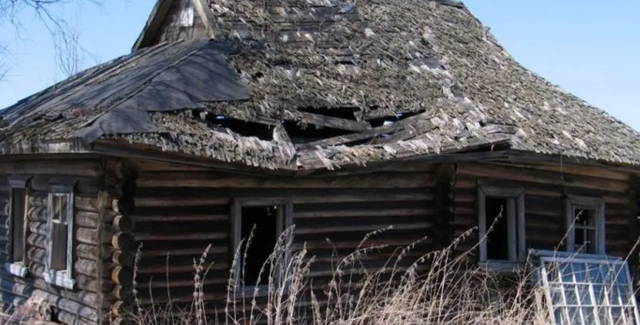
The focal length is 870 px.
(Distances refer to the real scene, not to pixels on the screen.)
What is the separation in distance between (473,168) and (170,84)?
3.99 meters

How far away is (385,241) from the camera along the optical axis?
1020cm

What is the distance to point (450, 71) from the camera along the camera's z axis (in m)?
12.0

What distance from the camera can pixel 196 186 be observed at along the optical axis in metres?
8.86

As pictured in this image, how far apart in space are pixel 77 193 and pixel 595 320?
20.6 feet

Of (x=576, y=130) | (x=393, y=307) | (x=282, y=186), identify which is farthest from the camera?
(x=576, y=130)

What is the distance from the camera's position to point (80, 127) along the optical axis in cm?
803

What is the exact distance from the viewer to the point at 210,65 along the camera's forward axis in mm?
9989

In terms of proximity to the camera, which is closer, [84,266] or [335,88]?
[84,266]

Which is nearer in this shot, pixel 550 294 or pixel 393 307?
pixel 393 307

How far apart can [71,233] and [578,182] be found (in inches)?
278

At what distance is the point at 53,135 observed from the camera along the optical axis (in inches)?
327

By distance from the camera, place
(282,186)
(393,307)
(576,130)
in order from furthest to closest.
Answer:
(576,130), (282,186), (393,307)

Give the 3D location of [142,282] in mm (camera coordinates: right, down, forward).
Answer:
(-1738, 1171, 8477)

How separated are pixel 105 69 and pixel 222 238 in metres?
4.17

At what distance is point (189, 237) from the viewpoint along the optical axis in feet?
28.9

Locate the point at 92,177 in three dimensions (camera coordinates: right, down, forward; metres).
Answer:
(-2.29, 0.15, 8.72)

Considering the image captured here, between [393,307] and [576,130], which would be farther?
[576,130]

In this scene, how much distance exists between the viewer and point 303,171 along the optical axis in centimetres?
866

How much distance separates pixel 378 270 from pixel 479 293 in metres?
1.23

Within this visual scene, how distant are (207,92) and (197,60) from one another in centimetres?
99

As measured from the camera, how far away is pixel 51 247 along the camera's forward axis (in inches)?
375

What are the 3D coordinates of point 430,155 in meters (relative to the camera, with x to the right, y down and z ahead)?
(1.23, -0.08, 9.63)
